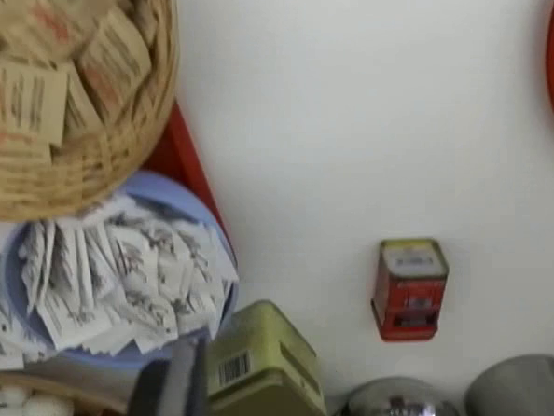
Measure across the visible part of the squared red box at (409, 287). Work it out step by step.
Actual size ≈ 8.1 cm
Opposite edges: (402, 342), (416, 238)
Size in the image = √((416 − 402)² + (342 − 238)²) = 105 px
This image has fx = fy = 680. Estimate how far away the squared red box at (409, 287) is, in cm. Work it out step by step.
Distance = focal length × actual size ÷ size in the image = 680 × 8.1 ÷ 105 = 52.5 cm
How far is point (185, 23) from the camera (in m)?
0.416
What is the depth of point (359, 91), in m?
0.447
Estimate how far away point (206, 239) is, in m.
0.476
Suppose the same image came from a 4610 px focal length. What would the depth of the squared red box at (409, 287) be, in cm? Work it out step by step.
Distance = focal length × actual size ÷ size in the image = 4610 × 8.1 ÷ 105 = 355.6 cm
